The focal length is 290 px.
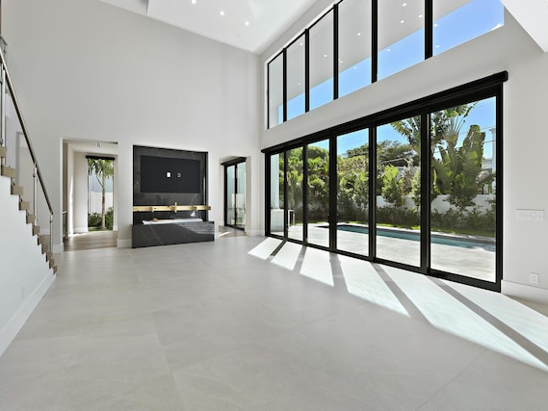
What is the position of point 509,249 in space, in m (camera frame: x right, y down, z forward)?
(2.91, 0.55, 3.64)

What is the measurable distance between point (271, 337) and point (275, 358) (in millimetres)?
339

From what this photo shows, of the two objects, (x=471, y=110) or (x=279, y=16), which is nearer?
(x=471, y=110)

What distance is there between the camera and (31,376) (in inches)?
73.4

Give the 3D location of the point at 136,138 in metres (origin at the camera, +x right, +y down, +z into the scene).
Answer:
(-3.55, -1.73, 7.38)

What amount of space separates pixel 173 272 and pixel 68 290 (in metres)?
1.41

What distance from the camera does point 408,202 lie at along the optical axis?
4.85 meters

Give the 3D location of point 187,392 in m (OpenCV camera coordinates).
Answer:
(-0.52, 1.13, 1.74)

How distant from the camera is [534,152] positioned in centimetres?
346

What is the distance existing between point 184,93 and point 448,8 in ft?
20.6

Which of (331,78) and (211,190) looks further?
(211,190)

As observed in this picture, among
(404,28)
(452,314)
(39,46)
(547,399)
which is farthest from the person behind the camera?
(39,46)

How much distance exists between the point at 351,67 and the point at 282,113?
9.25 ft

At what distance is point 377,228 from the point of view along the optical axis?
5359 mm

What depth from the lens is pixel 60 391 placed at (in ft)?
5.66

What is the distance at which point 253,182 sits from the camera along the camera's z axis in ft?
30.2

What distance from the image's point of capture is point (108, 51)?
23.0 feet

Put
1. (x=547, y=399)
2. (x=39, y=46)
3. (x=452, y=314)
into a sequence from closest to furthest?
(x=547, y=399) → (x=452, y=314) → (x=39, y=46)

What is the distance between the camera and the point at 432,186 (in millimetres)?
4488

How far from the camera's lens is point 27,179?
22.6 ft

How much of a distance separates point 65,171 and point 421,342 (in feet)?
32.9

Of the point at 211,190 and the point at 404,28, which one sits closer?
the point at 404,28

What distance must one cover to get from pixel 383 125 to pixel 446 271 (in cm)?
266
